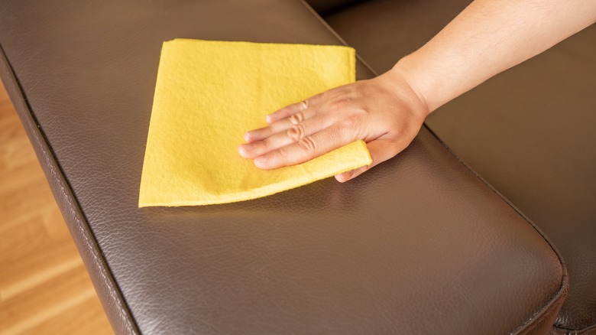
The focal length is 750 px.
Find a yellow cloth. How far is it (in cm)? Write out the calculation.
Pixel: (232, 110)
Edge pixels: (143, 165), (354, 57)
Size in pixels = √((354 - 143)² + (165 - 57)²) = 237 px
Real size ≈ 22.0 cm
Depth = focal length · real size / size in pixels = 750 · 22.0 / 237 = 69.6 cm
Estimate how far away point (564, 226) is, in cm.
73.5
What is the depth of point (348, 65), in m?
0.756
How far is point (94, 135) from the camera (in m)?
0.678
